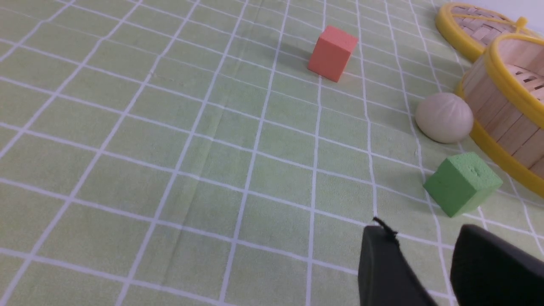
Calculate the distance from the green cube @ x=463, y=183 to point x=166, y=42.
289mm.

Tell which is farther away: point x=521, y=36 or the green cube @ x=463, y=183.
Point x=521, y=36.

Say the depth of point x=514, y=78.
365mm.

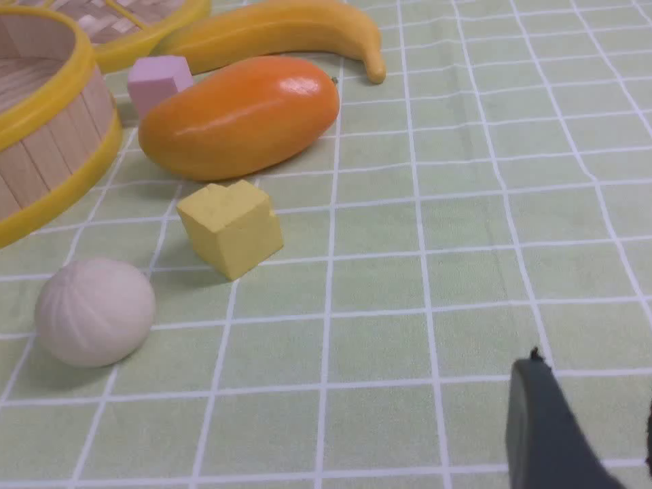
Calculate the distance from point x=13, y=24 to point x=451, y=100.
325mm.

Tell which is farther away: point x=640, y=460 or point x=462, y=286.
Point x=462, y=286.

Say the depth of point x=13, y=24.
470mm.

